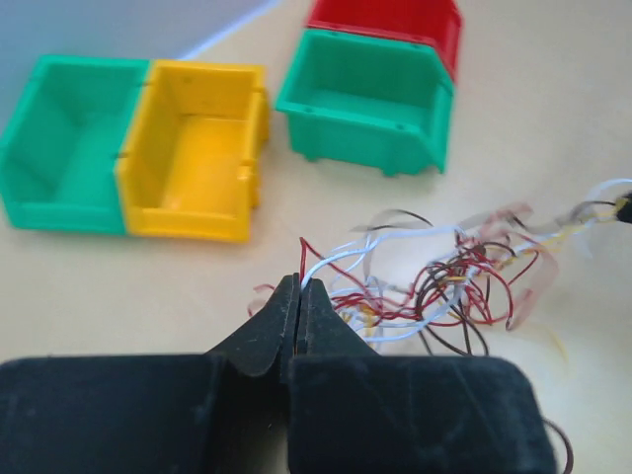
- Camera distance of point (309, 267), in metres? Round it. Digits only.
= 0.39
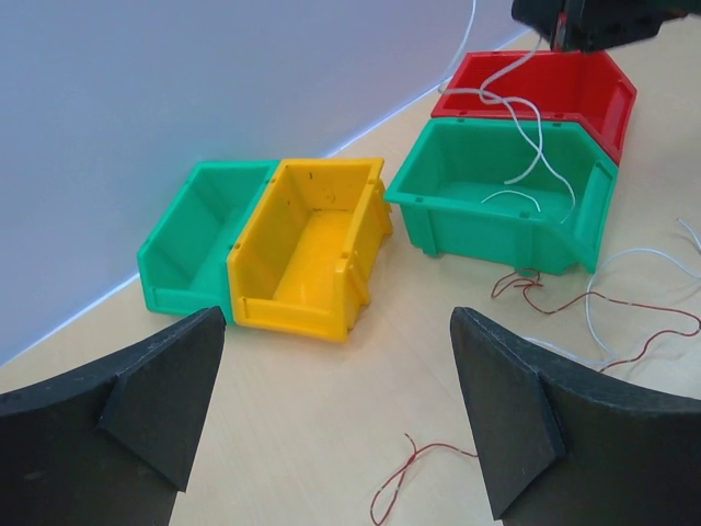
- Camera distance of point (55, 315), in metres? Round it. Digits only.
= 0.54
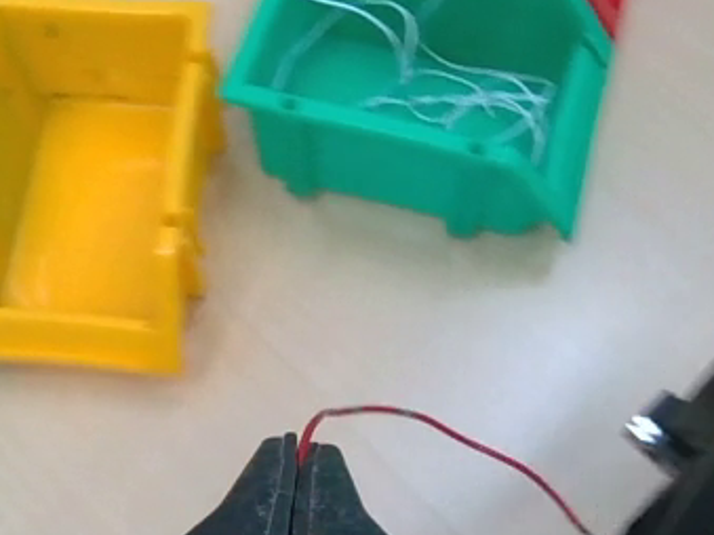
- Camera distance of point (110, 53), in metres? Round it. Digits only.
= 0.45
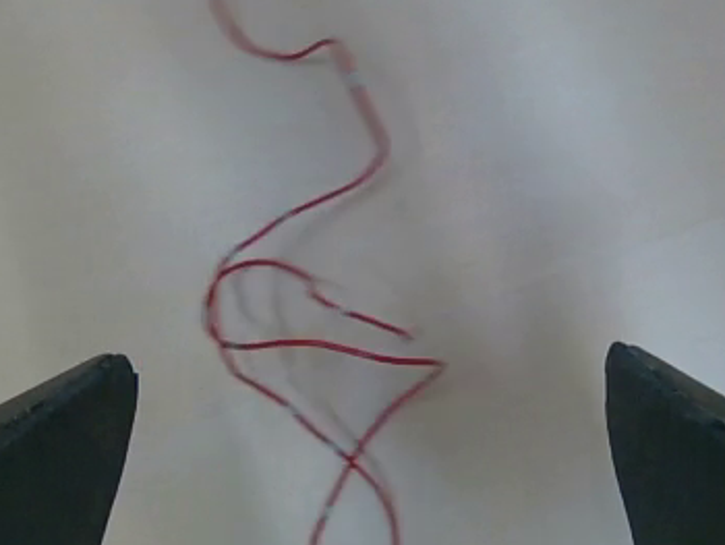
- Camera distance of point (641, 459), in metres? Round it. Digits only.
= 0.13
